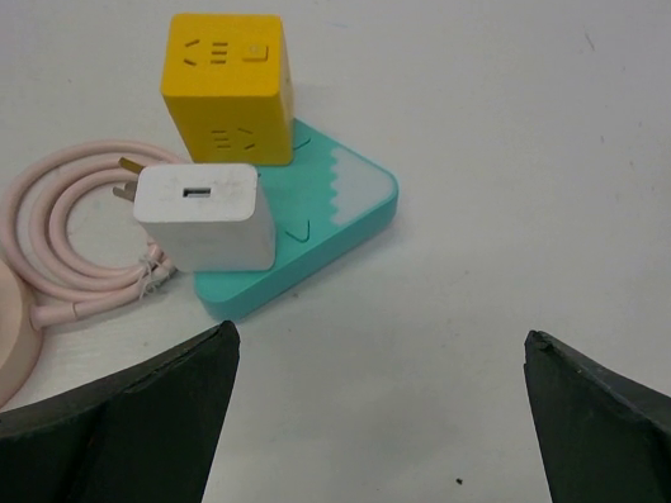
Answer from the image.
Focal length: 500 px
(1) Moving sideways, through which edge could the yellow cube at 226,90 leave the frame after the shorter trip: left or right?
Solution: left
(2) If a printed copy of the photo were rotated by 180 degrees twice, where would the white charger block at 206,213 be, left or right?
Solution: left
